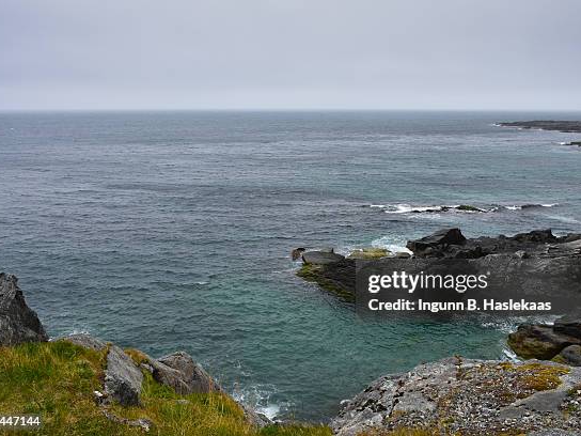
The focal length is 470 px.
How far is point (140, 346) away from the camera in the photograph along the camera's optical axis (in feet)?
117

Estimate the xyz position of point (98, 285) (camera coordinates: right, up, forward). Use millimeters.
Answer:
(-18649, -6607, 46444)

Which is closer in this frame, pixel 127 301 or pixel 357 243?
pixel 127 301

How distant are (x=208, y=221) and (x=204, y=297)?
88.1 ft

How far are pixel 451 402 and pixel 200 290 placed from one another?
3391cm

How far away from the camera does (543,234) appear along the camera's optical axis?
52.3 metres

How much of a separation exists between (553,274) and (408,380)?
31.8 m

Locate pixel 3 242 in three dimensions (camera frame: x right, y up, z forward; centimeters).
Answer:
(-3524, -296, 5883)

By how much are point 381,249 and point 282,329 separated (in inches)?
729

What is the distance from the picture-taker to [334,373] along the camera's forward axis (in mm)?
32304

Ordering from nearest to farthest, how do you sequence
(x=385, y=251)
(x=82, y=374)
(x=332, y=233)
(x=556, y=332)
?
1. (x=82, y=374)
2. (x=556, y=332)
3. (x=385, y=251)
4. (x=332, y=233)

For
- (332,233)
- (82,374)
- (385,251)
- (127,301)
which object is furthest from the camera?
(332,233)

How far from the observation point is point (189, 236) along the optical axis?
62592mm

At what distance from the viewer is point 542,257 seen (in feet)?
150

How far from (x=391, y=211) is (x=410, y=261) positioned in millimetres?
26361

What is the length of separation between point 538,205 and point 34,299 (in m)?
72.4

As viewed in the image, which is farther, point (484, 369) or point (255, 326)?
point (255, 326)

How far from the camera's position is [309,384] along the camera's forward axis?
3119 centimetres

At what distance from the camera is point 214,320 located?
131 ft

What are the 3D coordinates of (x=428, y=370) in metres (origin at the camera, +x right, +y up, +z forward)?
(5.30, -5.83, 18.12)

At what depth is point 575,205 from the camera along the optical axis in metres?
76.9

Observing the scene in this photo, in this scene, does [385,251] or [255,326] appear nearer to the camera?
[255,326]

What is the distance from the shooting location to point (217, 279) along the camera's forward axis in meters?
48.5
